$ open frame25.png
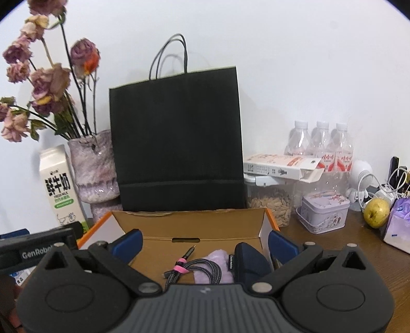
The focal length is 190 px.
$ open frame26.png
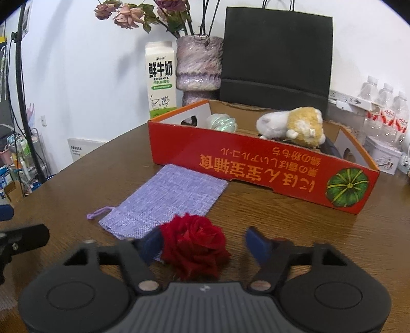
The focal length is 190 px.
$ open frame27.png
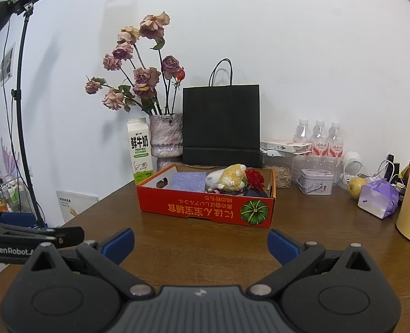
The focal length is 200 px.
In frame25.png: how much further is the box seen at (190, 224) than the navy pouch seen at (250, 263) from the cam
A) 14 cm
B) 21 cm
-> A
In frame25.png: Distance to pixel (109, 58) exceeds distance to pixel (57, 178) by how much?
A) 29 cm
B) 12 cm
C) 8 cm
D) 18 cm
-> C
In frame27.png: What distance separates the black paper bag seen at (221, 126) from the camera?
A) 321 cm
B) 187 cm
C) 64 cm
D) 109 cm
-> C
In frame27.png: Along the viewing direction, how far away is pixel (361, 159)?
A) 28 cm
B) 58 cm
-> B
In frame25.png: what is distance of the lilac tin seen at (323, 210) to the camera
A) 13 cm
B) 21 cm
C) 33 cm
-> C
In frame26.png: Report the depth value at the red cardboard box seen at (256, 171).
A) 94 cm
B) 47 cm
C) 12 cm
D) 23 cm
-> D
